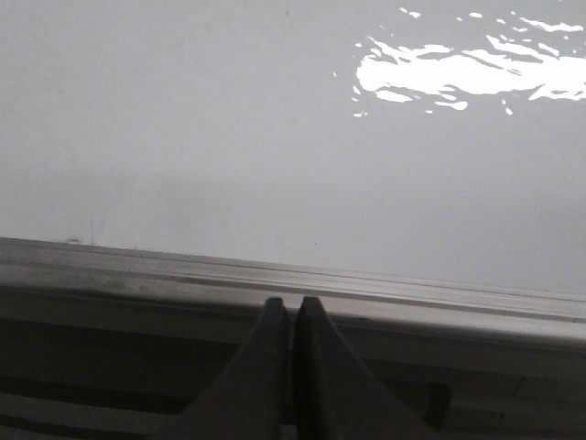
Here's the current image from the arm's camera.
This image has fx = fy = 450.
Operator: Check: the surface at (248, 45) nearer than 40 cm to camera? Yes or no?
Robot: Yes
Operator: How far away from the viewer does the surface at (17, 199) sit? No need to be exact. Tell me briefly.
Robot: It's about 20 cm away.
Operator: What's the z-distance of the surface at (567, 17) from the camera? No need to be exact. Tell me briefly.
Robot: It's 20 cm away.
Operator: What's the depth to the surface at (27, 50)? No need to be exact. Tell me briefly.
Robot: Approximately 21 cm.
Operator: Does the surface at (200, 288) sit beyond the 40 cm mark from the camera? Yes or no?
Robot: No
Operator: From where this photo was taken, how far away is the surface at (67, 275)? No need to be exact. Tell me briefly.
Robot: Looks like 19 cm.
Operator: Between the surface at (567, 17) and the surface at (17, 199), how far is it? No need to be exact. Tell me briefly.
Robot: Straight line: 25 cm.
